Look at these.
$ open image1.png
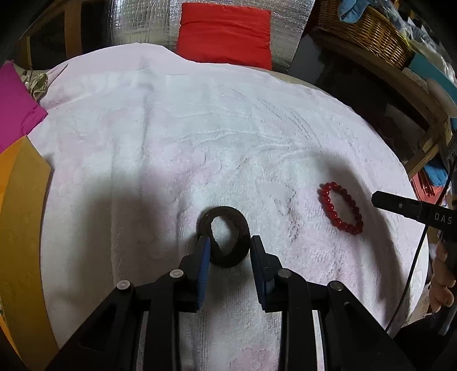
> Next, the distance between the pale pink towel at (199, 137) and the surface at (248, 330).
approx. 0.199 m
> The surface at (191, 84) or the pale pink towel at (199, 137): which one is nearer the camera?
the pale pink towel at (199, 137)
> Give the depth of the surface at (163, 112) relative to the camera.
approx. 0.218 m
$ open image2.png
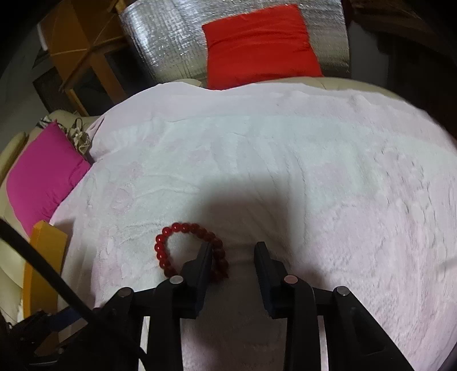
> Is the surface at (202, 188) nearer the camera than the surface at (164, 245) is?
no
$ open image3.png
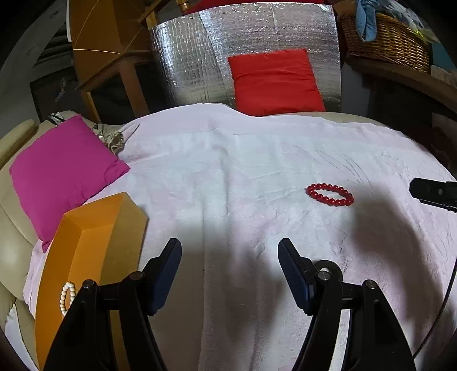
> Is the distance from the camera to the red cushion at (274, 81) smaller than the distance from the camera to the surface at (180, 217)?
no
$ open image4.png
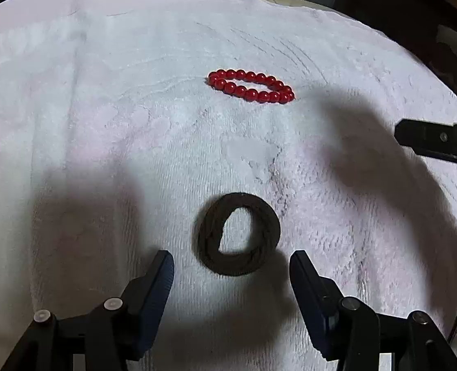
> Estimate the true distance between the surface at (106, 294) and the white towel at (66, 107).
approx. 0.162 m
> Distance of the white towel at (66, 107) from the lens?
approx. 0.178 m
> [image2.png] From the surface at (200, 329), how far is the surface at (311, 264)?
approx. 0.092 m
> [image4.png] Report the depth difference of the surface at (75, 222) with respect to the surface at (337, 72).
approx. -0.120 m
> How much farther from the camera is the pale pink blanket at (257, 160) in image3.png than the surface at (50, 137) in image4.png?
0.177 m
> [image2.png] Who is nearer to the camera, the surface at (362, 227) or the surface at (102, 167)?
the surface at (362, 227)
